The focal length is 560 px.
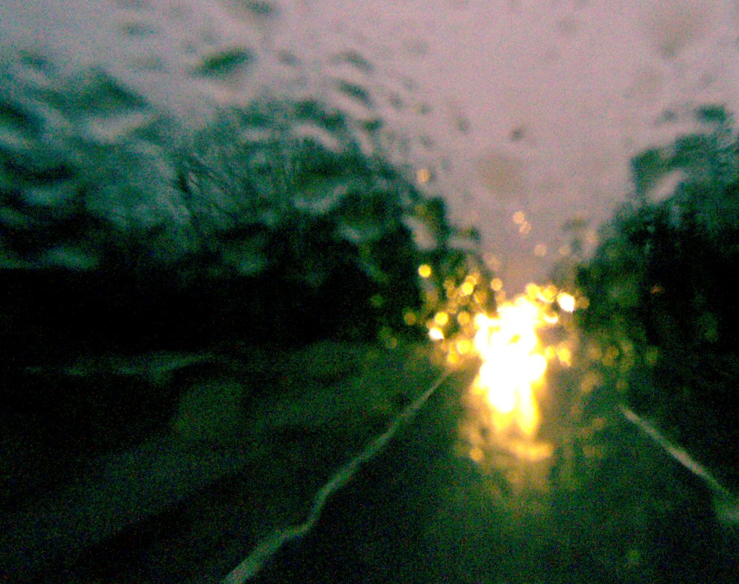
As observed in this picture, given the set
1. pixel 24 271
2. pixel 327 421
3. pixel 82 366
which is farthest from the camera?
pixel 82 366

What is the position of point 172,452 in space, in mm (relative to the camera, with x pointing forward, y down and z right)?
(8596, 2215, -2535)

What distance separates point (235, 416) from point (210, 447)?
7.46 feet

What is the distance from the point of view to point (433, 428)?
814 cm

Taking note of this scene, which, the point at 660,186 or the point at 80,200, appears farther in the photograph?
the point at 80,200

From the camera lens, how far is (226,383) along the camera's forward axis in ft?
54.3

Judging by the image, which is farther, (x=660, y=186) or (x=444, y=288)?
(x=444, y=288)

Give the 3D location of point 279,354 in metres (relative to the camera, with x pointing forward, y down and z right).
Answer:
(26.85, 2.84, -3.64)

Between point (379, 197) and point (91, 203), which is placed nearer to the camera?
point (91, 203)

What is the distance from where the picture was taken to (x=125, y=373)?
21924 millimetres

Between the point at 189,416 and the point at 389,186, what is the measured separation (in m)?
33.4

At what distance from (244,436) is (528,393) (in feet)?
16.6

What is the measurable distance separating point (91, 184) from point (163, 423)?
38463mm

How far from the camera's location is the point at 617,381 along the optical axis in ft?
37.6

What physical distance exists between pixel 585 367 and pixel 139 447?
10477mm

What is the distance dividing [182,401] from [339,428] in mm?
5392

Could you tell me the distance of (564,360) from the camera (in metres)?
16.7

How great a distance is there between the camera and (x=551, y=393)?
10432 mm

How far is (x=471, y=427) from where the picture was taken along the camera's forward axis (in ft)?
26.0

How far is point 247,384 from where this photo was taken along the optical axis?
1629cm

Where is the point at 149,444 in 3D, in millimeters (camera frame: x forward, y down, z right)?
(8879, 2159, -2904)

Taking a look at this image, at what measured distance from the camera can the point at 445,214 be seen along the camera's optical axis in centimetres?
6198

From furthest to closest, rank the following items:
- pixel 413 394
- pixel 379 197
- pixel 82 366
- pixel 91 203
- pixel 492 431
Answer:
pixel 379 197
pixel 91 203
pixel 82 366
pixel 413 394
pixel 492 431
